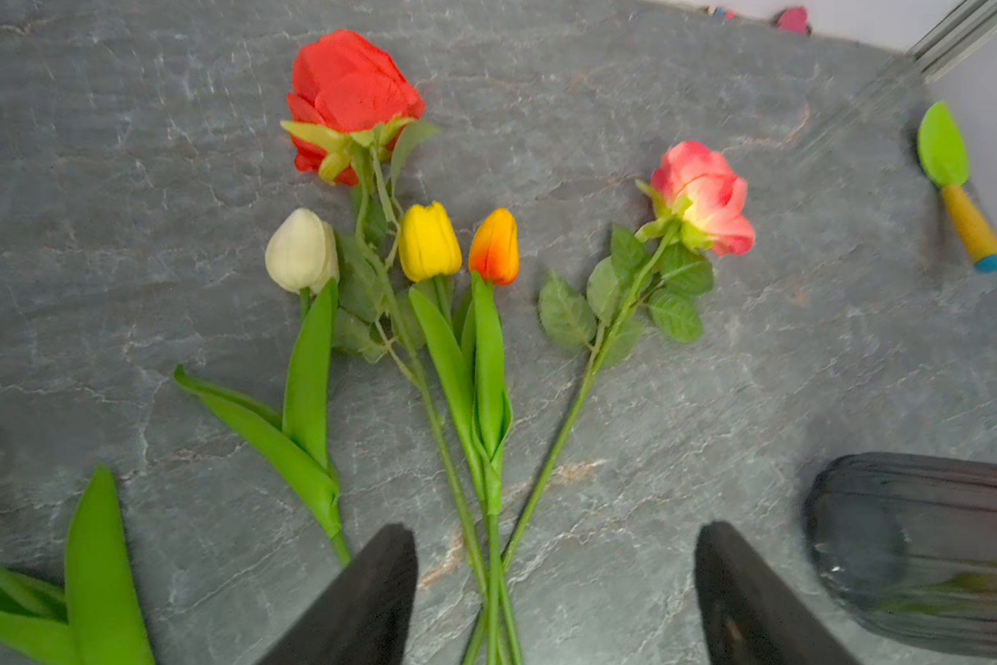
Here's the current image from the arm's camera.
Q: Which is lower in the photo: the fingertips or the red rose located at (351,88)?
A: the fingertips
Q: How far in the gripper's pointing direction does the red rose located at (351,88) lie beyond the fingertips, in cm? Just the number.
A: 22.2
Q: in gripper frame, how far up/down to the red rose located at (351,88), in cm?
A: up: 7.5
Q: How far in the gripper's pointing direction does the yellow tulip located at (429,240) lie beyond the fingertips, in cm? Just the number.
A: 18.3
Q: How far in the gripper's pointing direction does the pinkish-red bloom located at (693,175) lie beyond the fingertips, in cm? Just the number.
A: 25.4
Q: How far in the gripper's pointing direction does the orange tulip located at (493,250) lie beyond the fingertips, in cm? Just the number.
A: 19.4
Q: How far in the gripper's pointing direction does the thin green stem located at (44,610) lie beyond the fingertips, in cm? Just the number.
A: 4.4
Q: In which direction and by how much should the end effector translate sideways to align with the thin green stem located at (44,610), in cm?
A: left: 20.9
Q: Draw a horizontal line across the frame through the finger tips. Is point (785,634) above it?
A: no
